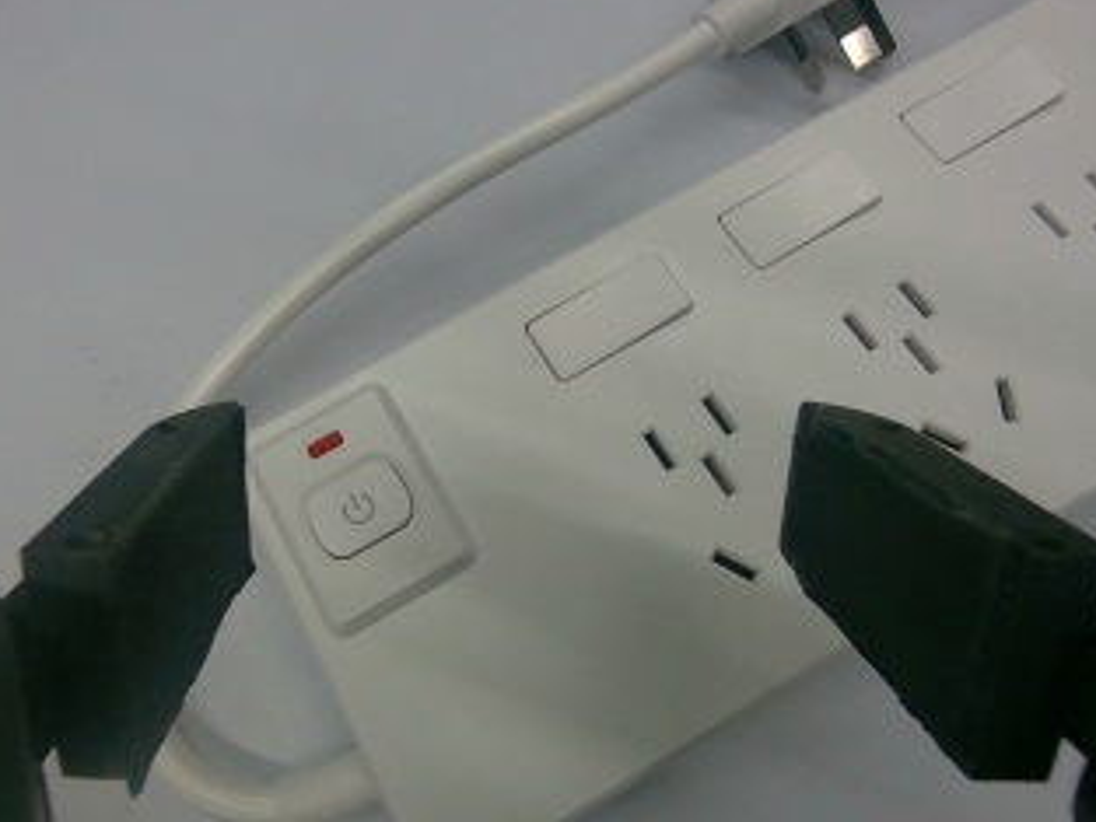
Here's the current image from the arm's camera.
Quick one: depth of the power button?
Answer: ~135 millimetres
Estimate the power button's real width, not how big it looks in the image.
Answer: ~17 millimetres
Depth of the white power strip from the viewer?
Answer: ~140 millimetres
